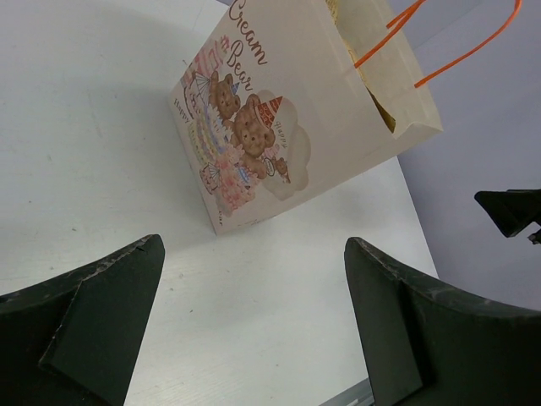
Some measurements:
Please estimate the fingertips' distance from the bag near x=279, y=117. (in cm) 19.2
